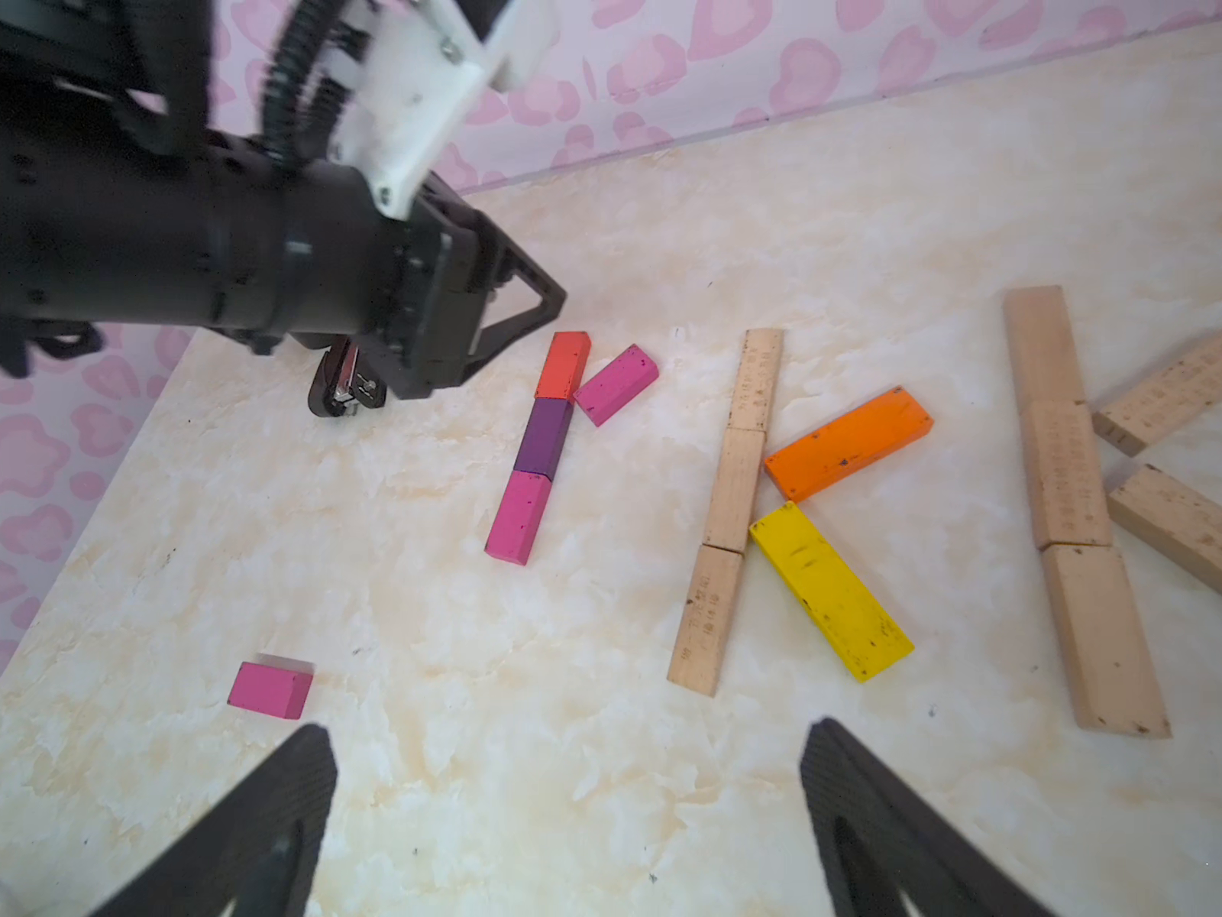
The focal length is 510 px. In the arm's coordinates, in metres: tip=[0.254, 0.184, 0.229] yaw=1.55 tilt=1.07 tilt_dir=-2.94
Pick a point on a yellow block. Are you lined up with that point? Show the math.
Yellow block: pixel (829, 592)
Going straight down, the gripper lands at: (711, 789)
Gap right in the image ~ 0.075 m
Gap up in the image ~ 0.084 m
Image right, in the arm's axes = (cos(yaw), sin(yaw)) = (cos(1.55), sin(1.55)) = (0.021, 1.000)
Image up, in the arm's axes = (-sin(yaw), cos(yaw)) = (-1.000, 0.021)
Move = gap right * image right + gap up * image up = 0.075 * (0.021, 1.000) + 0.084 * (-1.000, 0.021) = (-0.082, 0.077) m
Target = tip + move = (0.254, 0.184) + (-0.082, 0.077) = (0.172, 0.261) m
Distance to move = sqrt((-0.082)**2 + 0.077**2) = 0.112 m
Lined up (within 0.02 m)? 0.112 >= 0.02, so no
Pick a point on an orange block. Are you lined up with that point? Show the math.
Orange block: pixel (849, 443)
Going straight down, the gripper lands at: (711, 789)
Gap right in the image ~ 0.106 m
Gap up in the image ~ 0.163 m
Image right, in the arm's axes = (cos(yaw), sin(yaw)) = (cos(1.55), sin(1.55)) = (0.021, 1.000)
Image up, in the arm's axes = (-sin(yaw), cos(yaw)) = (-1.000, 0.021)
Move = gap right * image right + gap up * image up = 0.106 * (0.021, 1.000) + 0.163 * (-1.000, 0.021) = (-0.161, 0.109) m
Target = tip + move = (0.254, 0.184) + (-0.161, 0.109) = (0.093, 0.293) m
Distance to move = sqrt((-0.161)**2 + 0.109**2) = 0.194 m
Lined up (within 0.02 m)? 0.194 >= 0.02, so no
